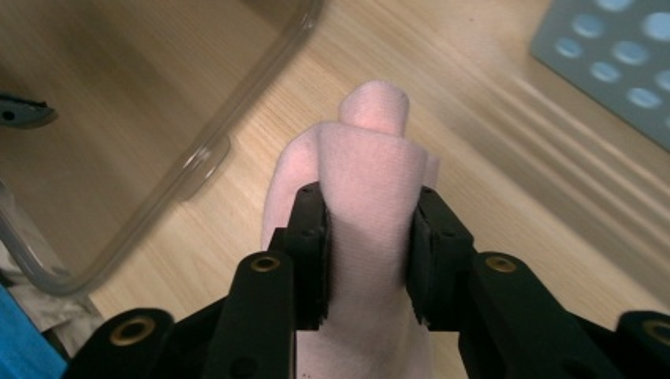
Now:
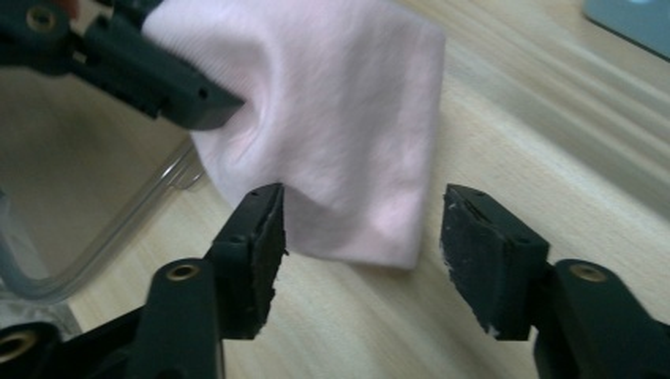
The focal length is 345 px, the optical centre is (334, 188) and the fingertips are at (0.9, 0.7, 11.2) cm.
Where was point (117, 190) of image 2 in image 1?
[123, 199]
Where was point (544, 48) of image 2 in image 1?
[496, 81]
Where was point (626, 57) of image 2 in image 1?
[562, 93]
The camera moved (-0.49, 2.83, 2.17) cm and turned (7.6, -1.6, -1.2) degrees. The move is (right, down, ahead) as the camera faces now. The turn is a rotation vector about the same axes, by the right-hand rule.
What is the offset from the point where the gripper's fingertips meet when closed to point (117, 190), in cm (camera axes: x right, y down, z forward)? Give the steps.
Same point in image 1: (123, 199)
Lens distortion: small
Without the rotation = (123, 199) rotated by (-7.6, 1.6, 1.2) degrees = (133, 240)
Parallax in y = 240 - 190 = 50 px
Pixels from centre = 240 - 188 = 52 px
Depth = (focal length * move down - pixels from centre * move ahead) / parallax = (345 * 2.83 - 52 * 2.17) / 50 = (976.35 - 112.84) / 50 = 863.51 / 50 = 17.3 cm
Right of the camera = (x - centre x) * depth / focal length = (117 - 334) * 17.3 / 345 = -10.9 cm
Down from the camera = (y - centre y) * depth / focal length = (190 - 188) * 17.3 / 345 = 0.1 cm
From the fingertips = (right, down, depth) - fingertips = (-10.9, 0.1, 17.3) - (0.9, 0.7, 11.2) = (-11.8, -0.6, 6.1) cm
Between the fingers? no
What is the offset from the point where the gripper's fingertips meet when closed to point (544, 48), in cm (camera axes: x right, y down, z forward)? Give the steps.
Same point in image 1: (496, 81)
Lens distortion: small
Without the rotation = (496, 81) rotated by (-7.6, 1.6, 1.2) degrees = (504, 132)
Parallax in y = 132 - 48 = 84 px
Pixels from centre = 132 - 188 = -56 px
Depth = (focal length * move down - pixels from centre * move ahead) / parallax = (345 * 2.83 - (-56) * 2.17) / 84 = (976.35 - (-121.52)) / 84 = 1097.87 / 84 = 13.1 cm
Right of the camera ≈ 8.1 cm
Down from the camera ≈ -5.4 cm
From the fingertips = (right, down, depth) - fingertips = (8.1, -5.4, 13.1) - (0.9, 0.7, 11.2) = (7.2, -6.1, 1.9) cm
Between the fingers? no
